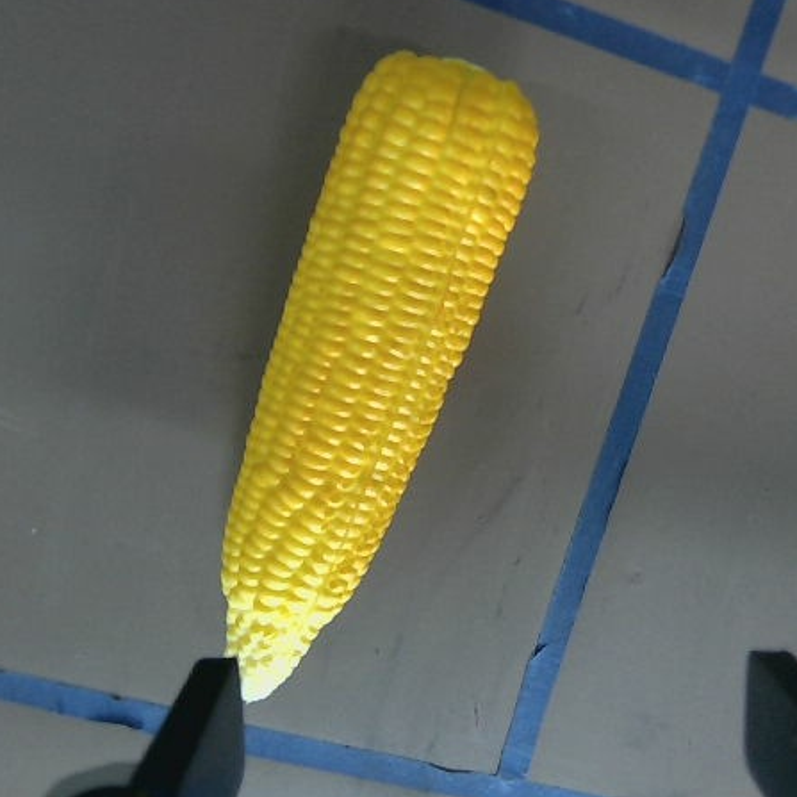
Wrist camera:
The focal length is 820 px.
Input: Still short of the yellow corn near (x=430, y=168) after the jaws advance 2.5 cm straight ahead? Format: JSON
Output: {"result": true}
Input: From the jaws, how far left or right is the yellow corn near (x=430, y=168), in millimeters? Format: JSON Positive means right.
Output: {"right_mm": -10}
